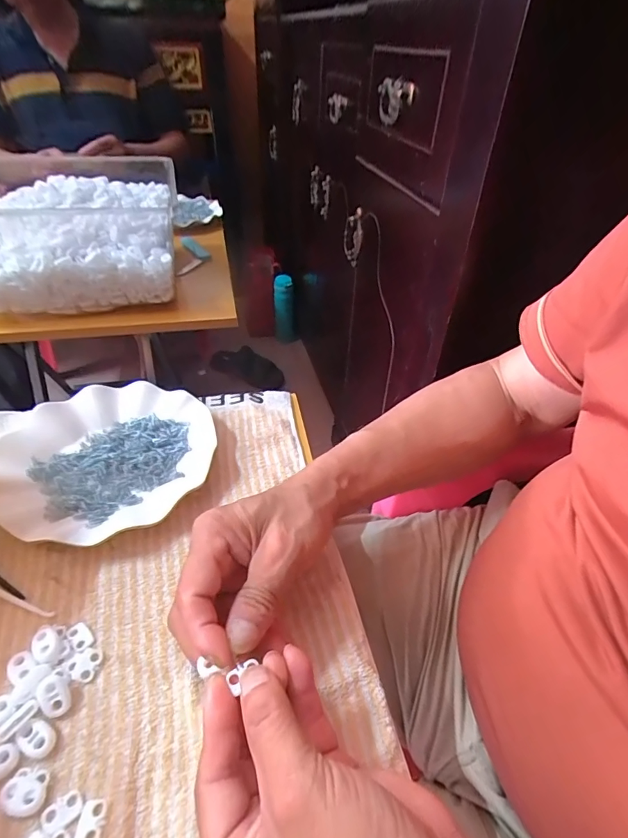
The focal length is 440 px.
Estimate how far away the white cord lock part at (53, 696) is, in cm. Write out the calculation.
Endpoints: (53, 672), (53, 719)
Actual size: about 2.7 cm
Size in pixels = 719 - 672 = 47 px
Distance = focal length * actual size / size in pixels = 440 * 2.7 / 47 = 25.3 cm
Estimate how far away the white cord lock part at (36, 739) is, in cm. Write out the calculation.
Endpoints: (23, 754), (52, 727)
Actual size: about 2.2 cm
Size in pixels = sqrt((52 - 23)^2 + (754 - 727)^2) = 40 px
Distance = focal length * actual size / size in pixels = 440 * 2.2 / 40 = 24.2 cm
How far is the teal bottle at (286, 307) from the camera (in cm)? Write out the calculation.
Endpoints: (282, 272), (285, 342)
Actual size: about 23.8 cm
Size in pixels = sqrt((285 - 282)^2 + (342 - 272)^2) = 70 px
Distance = focal length * actual size / size in pixels = 440 * 23.8 / 70 = 149.6 cm
